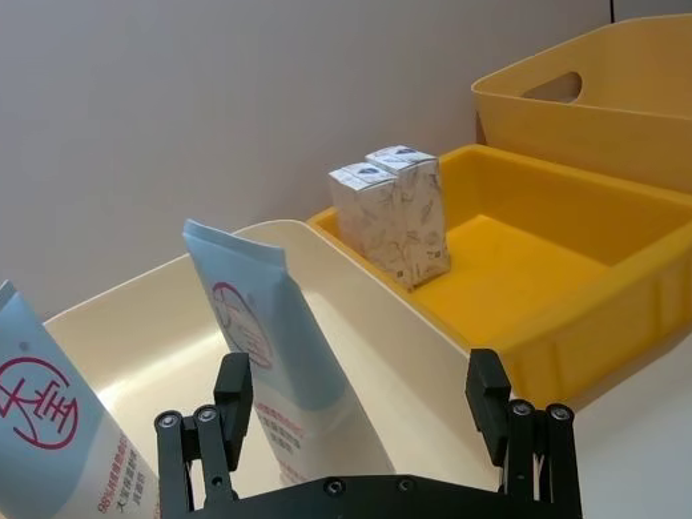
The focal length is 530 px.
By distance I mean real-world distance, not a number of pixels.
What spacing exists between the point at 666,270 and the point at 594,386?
0.077 metres

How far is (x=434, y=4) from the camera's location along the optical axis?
0.452 meters

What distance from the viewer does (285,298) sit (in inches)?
6.54

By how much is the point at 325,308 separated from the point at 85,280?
19.4cm

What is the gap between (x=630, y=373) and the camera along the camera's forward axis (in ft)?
0.983

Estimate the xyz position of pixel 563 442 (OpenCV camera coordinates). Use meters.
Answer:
(0.061, 0.051, 0.145)

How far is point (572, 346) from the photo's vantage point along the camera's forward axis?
0.894ft

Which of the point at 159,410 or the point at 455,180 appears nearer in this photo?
the point at 159,410

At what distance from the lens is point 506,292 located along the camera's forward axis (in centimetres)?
39.9

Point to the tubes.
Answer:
(257, 363)

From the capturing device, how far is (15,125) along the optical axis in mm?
362

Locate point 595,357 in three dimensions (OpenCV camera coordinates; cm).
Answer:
(13.8, 5.4, 28.8)

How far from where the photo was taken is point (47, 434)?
0.189m

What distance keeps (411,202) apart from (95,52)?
250mm

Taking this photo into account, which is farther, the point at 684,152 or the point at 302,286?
the point at 302,286

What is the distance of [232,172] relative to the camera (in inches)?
17.08

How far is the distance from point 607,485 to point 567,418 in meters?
0.131
